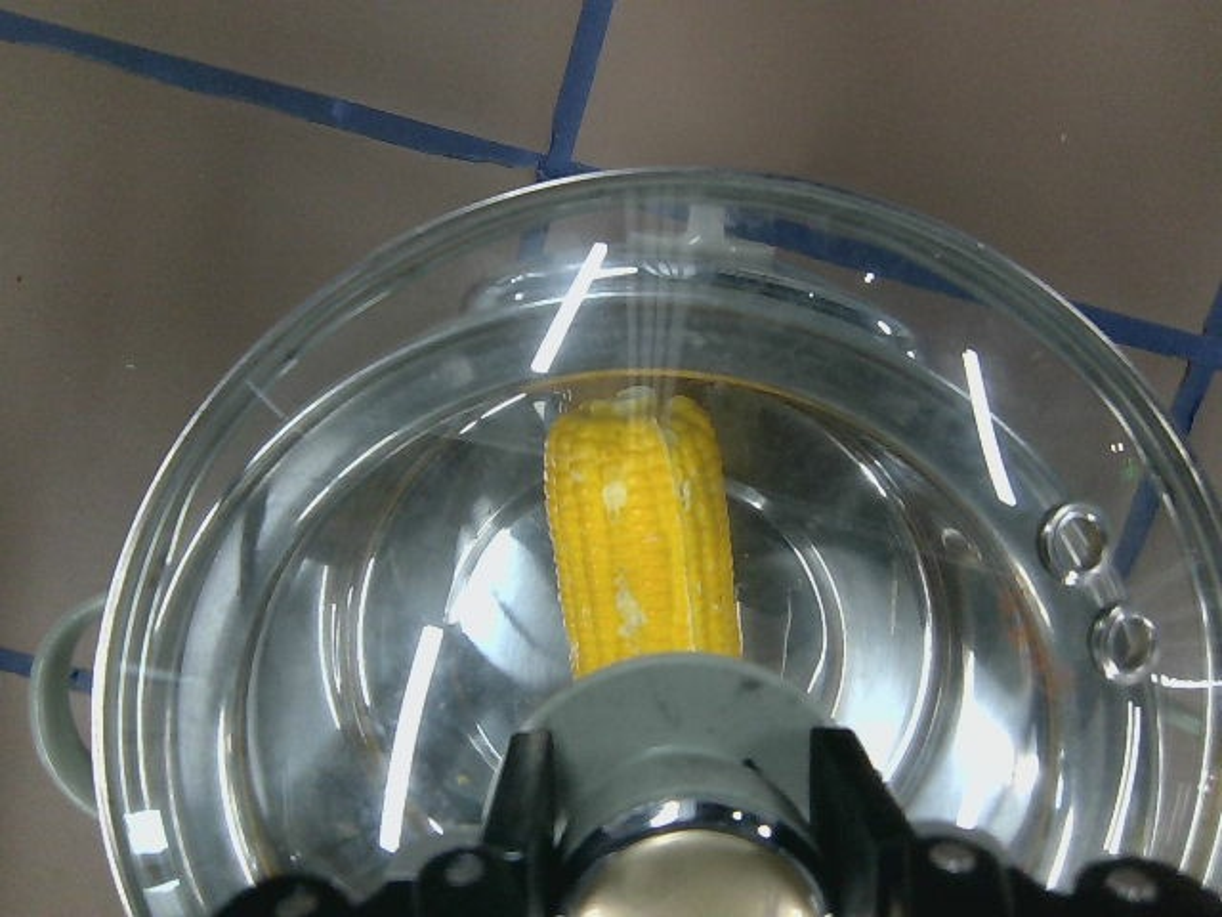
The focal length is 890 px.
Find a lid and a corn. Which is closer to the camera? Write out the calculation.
Lid: pixel (974, 516), depth: about 20.9 cm
Corn: pixel (634, 486), depth: about 23.6 cm
Comparison: 20.9 < 23.6
Closer to the camera: lid
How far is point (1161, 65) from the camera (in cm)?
29.8
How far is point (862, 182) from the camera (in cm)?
30.9
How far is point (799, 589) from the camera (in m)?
0.30
